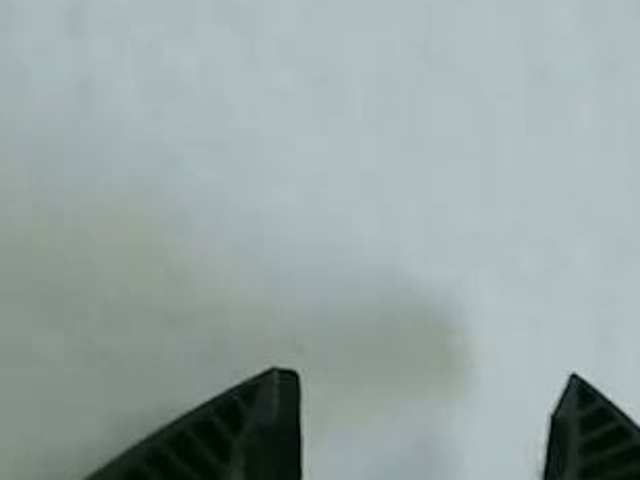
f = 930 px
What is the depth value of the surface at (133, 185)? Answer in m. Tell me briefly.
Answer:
That's 0.140 m.
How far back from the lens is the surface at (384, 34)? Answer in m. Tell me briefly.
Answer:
Somewhere near 0.146 m.
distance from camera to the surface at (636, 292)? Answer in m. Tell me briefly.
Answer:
Roughly 0.148 m from the viewpoint.
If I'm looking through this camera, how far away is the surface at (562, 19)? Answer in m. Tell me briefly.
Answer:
Depth: 0.149 m.
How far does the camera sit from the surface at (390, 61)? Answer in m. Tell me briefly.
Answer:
Maybe 0.146 m.
